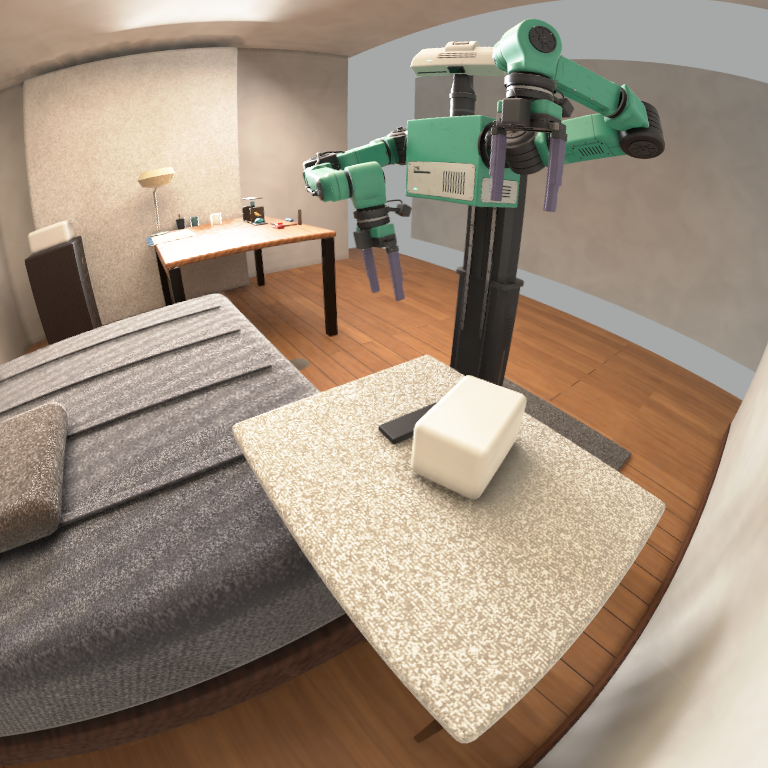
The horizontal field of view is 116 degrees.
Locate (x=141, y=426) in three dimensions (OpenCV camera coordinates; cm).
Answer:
(-66.8, 11.7, 89.2)

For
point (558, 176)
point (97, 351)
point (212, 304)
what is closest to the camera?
point (558, 176)

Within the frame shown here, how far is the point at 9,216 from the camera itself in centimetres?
208.1

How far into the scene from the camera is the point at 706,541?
2.703 ft

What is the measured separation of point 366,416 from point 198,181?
11.337 ft

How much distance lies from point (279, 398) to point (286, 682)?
2.749 ft

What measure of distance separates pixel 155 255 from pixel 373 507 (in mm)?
3599

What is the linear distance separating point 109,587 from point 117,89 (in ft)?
12.478

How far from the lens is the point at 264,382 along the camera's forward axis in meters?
1.091

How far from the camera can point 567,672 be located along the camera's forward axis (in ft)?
2.672

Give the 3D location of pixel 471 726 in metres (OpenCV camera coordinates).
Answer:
(0.088, 0.344, 0.263)

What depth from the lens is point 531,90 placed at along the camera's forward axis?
1.136 feet

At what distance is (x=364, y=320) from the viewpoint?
9.734ft

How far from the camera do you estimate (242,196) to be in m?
3.578

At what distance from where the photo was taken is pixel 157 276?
3128mm

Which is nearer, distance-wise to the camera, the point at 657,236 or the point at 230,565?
the point at 230,565

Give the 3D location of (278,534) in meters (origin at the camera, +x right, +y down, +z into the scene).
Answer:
(-0.196, 0.279, 0.647)

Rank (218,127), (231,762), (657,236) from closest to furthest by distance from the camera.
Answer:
(231,762) → (218,127) → (657,236)

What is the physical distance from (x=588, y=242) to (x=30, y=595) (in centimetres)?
487.4

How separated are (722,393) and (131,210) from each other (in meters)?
5.264

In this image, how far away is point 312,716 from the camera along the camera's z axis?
2.425 feet

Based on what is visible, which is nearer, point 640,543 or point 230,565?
point 640,543
